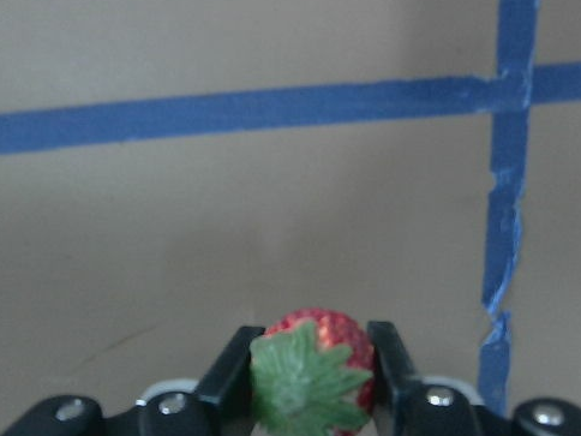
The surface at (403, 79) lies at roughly 6 inches from the camera.
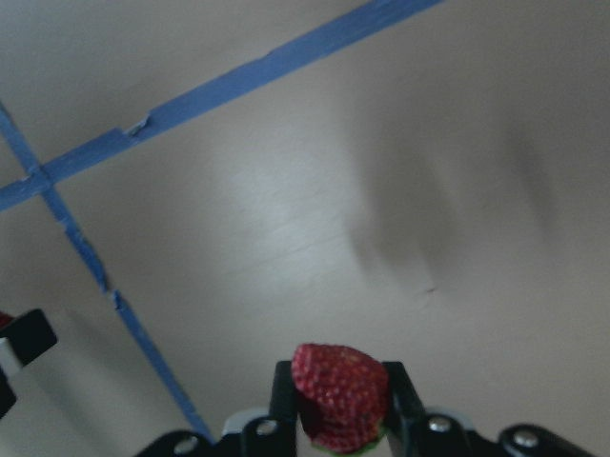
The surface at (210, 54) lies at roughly 7 inches from the camera.
